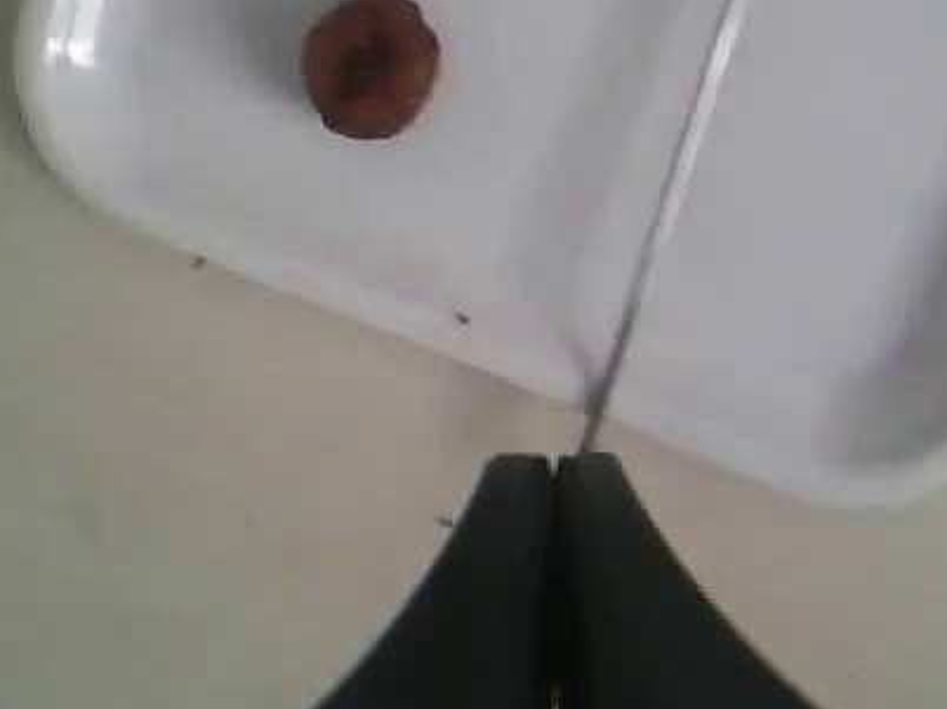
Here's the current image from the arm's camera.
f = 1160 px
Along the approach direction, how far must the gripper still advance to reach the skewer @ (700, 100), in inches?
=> 4.2 in
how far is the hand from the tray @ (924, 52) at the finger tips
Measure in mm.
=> 126 mm
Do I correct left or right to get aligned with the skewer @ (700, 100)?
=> right
